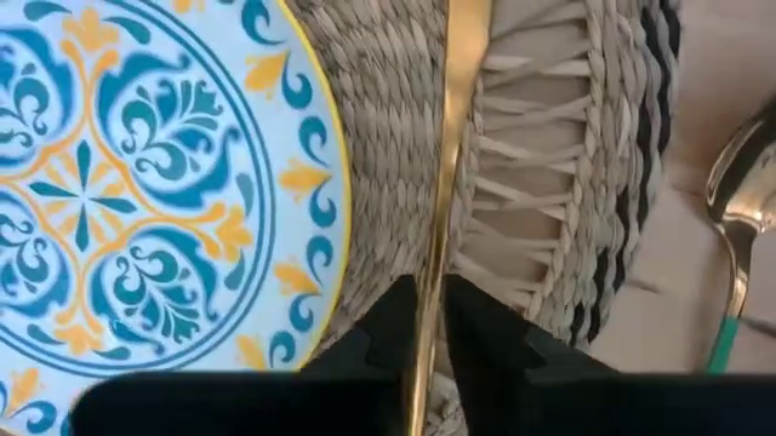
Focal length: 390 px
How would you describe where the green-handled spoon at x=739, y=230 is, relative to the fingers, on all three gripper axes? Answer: 11.5 cm right; 0.3 cm up; 3.4 cm forward
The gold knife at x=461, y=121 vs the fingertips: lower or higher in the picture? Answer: higher
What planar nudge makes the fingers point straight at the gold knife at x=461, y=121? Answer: 1.4 cm right; 3.9 cm up
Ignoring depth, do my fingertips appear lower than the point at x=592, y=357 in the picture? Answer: no
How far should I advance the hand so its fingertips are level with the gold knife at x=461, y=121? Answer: 4.5 cm
